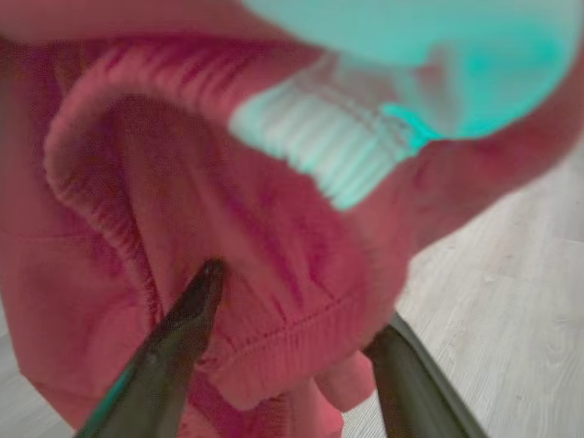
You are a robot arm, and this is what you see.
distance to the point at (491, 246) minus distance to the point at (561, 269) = 0.14 m
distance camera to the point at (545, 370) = 0.63 m
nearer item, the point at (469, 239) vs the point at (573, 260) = the point at (573, 260)
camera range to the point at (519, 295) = 0.83 m
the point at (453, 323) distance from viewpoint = 0.77 m
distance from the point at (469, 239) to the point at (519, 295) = 0.30 m
